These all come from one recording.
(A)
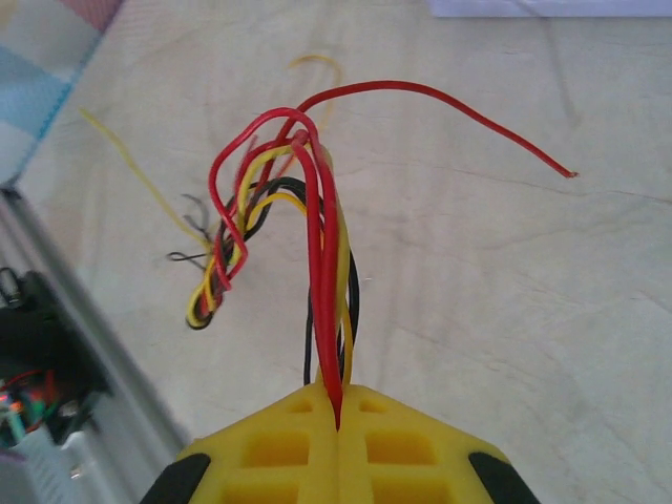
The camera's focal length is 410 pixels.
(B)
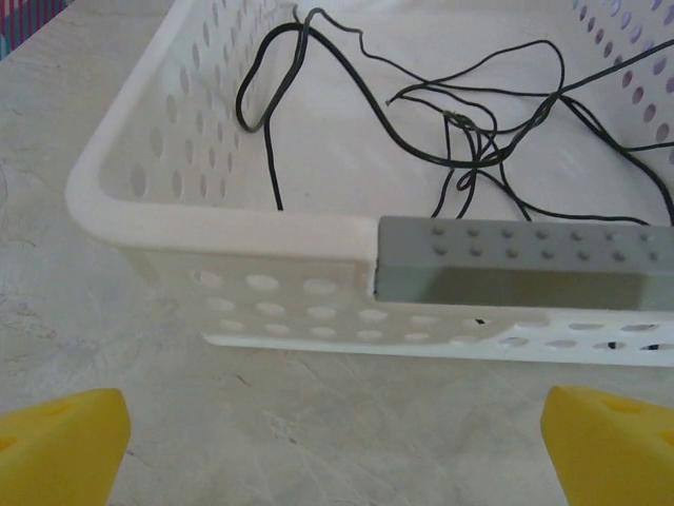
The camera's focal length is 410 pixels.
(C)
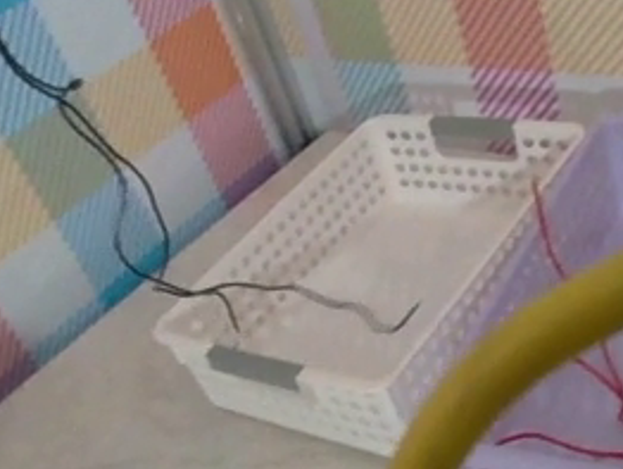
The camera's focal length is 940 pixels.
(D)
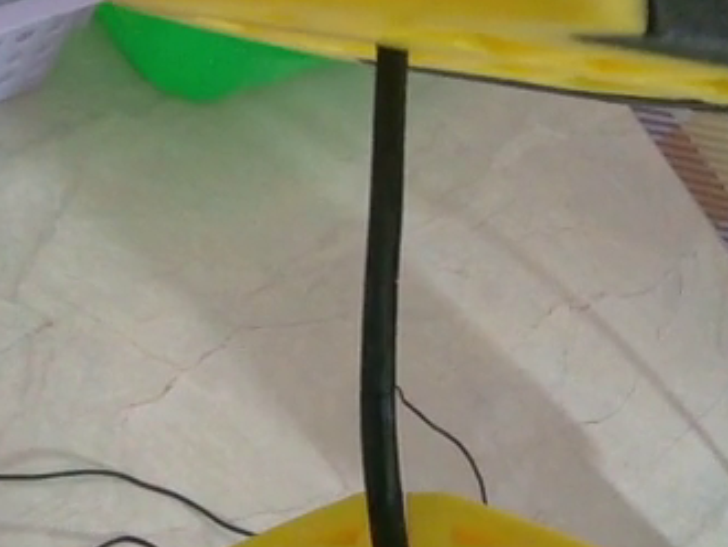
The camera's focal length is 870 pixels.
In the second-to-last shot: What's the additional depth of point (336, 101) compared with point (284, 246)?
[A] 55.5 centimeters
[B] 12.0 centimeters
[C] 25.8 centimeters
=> [C] 25.8 centimeters
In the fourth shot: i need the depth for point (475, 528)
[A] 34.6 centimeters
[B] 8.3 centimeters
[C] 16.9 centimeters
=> [B] 8.3 centimeters
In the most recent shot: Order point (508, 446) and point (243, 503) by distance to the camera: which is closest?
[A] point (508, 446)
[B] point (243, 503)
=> [B] point (243, 503)
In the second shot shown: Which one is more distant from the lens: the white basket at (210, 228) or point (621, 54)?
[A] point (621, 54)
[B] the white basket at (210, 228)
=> [A] point (621, 54)
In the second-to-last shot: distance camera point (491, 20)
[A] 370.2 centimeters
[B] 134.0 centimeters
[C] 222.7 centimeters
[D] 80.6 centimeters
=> [D] 80.6 centimeters
